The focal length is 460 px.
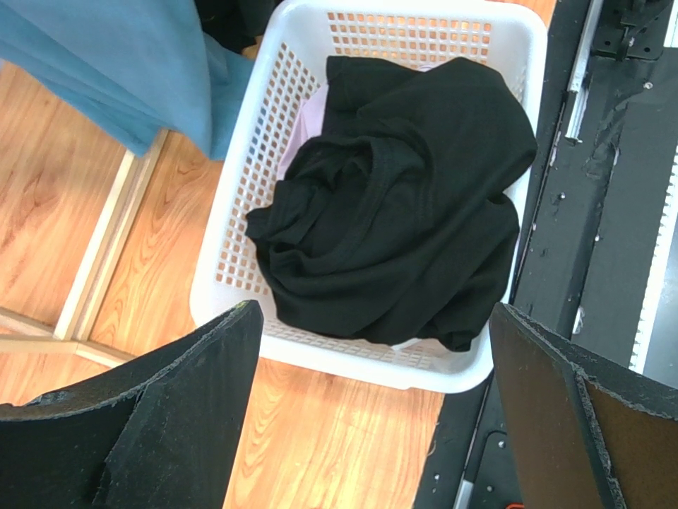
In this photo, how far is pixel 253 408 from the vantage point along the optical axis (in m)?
0.486

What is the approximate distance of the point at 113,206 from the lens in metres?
0.536

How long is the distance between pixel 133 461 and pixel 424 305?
29.2 centimetres

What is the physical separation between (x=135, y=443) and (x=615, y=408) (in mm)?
76

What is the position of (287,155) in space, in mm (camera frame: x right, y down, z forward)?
(-53, -104, 486)

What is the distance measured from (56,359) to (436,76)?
0.521 m

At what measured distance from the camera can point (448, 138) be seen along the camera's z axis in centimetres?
35.4

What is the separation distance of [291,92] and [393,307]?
10.55 inches

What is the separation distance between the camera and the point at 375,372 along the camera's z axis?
1.177 ft

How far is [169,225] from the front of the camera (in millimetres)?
560

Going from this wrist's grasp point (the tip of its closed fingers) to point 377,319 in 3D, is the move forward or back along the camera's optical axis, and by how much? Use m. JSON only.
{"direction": "forward", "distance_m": 0.218}

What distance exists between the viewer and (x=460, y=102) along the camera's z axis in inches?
14.34

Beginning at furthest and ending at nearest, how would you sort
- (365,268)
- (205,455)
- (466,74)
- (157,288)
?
(157,288), (466,74), (365,268), (205,455)

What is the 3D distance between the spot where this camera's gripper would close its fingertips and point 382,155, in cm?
20.6

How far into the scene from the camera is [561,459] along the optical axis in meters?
0.088

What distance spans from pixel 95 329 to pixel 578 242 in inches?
21.36

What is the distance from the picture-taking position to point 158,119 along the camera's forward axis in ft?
1.680

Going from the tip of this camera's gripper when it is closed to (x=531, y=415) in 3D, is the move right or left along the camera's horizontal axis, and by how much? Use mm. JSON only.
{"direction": "right", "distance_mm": 33}

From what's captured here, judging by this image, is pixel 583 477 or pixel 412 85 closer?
pixel 583 477

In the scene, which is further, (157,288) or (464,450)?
(157,288)

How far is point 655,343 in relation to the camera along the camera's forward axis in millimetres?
403

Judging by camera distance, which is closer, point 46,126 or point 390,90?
point 390,90

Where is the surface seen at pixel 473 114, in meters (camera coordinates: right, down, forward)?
(0.109, -0.113, 0.362)

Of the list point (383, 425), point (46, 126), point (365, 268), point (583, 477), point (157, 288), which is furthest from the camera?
point (46, 126)

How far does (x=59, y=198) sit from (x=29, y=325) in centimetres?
16.3

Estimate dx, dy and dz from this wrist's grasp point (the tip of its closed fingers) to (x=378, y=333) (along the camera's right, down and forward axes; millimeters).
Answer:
(20, 44, 222)

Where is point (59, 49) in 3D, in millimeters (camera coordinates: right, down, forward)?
(-255, -189, 443)
